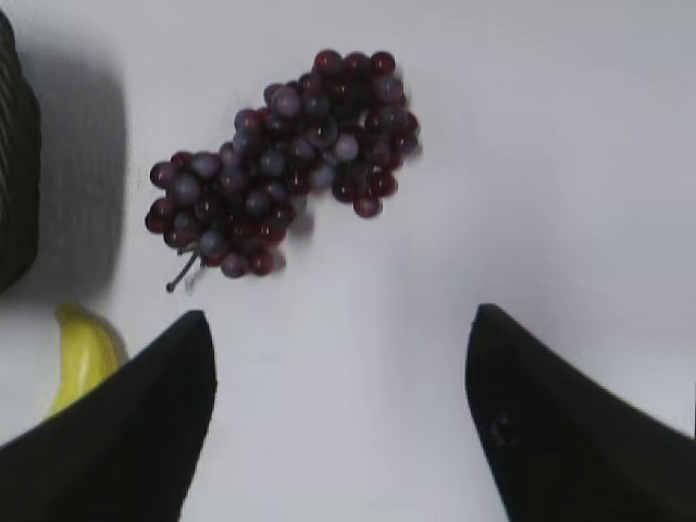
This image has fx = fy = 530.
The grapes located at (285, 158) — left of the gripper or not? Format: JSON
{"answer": true}

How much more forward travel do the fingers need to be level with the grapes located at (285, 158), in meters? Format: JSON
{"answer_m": 0.19}

